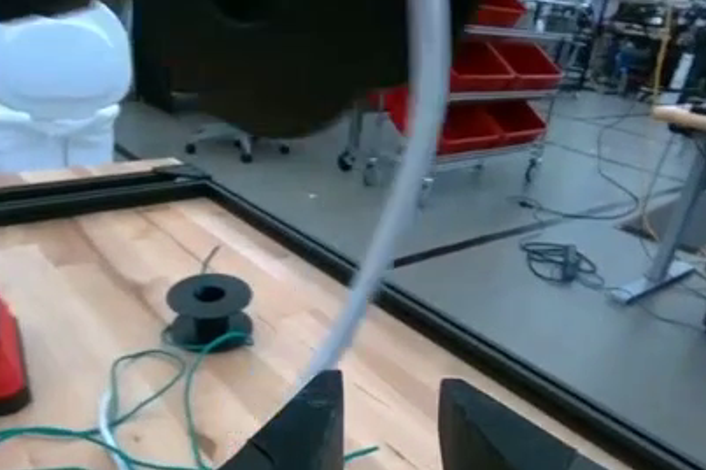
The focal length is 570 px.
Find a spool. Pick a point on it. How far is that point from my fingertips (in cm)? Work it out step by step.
Where the fingertips would meet: at (396, 397), depth ≈ 10.9 cm
Spool: at (207, 297), depth ≈ 46.5 cm
Forward = object depth − fingertip depth = 46.5 − 10.9 = 35.6 cm
Right of the fingertips ≈ -12.0 cm
Down from the fingertips ≈ -2.2 cm
Total distance = √(forward² + right² + down²) = √(35.6² + (-12.0)² + (-2.2)²) = 37.6 cm
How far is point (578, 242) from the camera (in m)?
2.94
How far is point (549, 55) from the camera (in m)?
3.42
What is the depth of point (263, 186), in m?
3.15
